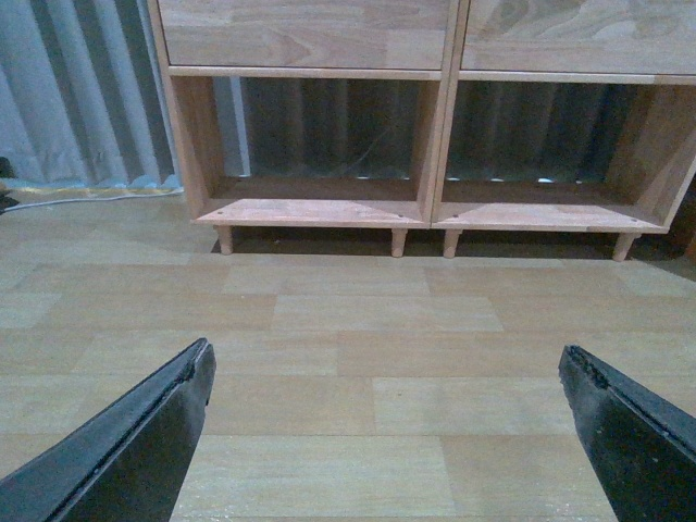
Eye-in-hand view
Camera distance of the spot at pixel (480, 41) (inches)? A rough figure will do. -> Somewhere near 34 inches.
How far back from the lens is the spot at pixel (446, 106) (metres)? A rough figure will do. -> Depth: 0.93 metres.
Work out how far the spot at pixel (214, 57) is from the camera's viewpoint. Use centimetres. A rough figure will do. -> 88 centimetres or so.
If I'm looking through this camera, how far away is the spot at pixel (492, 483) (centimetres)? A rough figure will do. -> Somewhere near 63 centimetres.
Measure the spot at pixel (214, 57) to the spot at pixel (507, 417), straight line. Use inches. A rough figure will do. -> They're about 35 inches apart.
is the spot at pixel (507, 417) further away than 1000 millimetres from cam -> No
